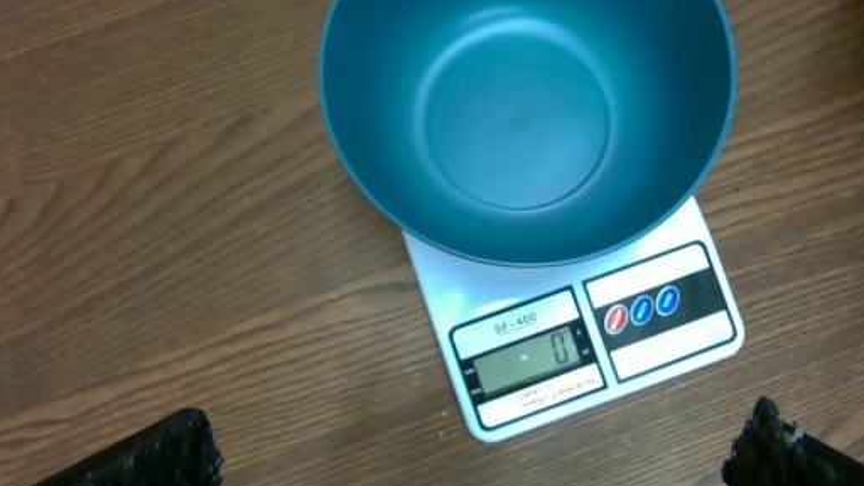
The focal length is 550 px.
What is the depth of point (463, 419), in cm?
29.3
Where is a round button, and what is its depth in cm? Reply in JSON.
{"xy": [669, 299], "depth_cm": 28.6}
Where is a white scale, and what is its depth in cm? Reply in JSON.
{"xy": [562, 336], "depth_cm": 28.4}
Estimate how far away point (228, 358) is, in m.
0.300
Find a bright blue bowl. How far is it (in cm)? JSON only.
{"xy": [529, 63], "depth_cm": 28.9}
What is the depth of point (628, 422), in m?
0.292
